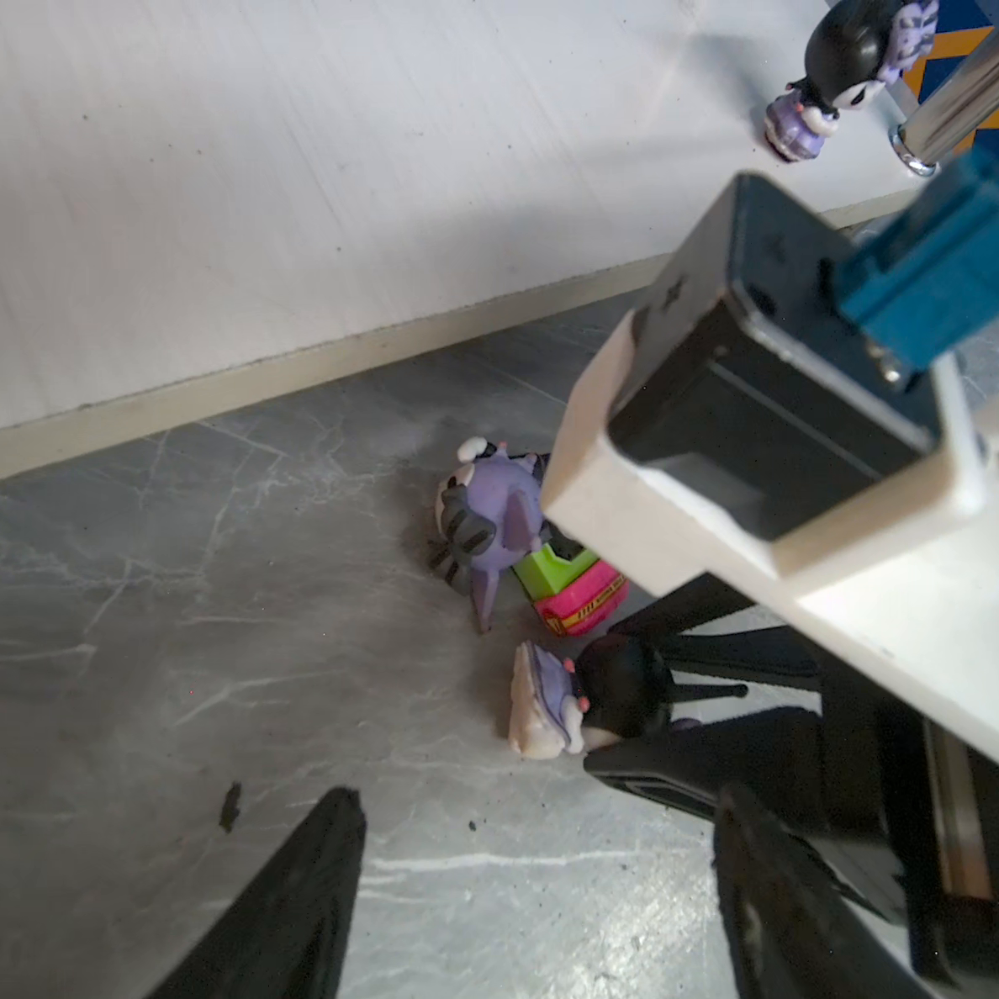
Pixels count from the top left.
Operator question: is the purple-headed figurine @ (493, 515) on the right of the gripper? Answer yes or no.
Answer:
no
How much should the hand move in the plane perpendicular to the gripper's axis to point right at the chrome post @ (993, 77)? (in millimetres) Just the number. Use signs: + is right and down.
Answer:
+210, -130
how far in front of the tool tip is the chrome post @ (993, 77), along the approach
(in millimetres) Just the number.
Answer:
243
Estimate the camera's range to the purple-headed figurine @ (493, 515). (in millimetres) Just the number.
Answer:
164
